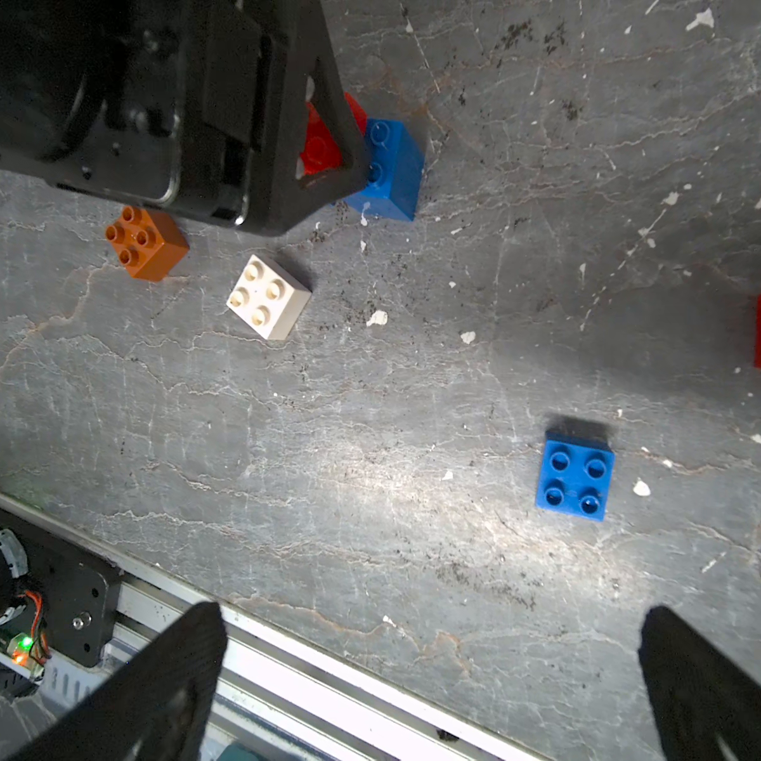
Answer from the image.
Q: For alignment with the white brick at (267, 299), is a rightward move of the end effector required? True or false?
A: false
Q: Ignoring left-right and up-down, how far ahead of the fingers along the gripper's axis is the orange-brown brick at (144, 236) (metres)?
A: about 0.19 m
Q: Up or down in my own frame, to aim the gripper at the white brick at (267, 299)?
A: up
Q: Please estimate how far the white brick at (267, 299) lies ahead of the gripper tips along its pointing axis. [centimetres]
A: about 16 cm
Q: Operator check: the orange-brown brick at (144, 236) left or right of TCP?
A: left
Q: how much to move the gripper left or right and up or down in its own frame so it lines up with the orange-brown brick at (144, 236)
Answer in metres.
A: left 0.17 m, up 0.05 m
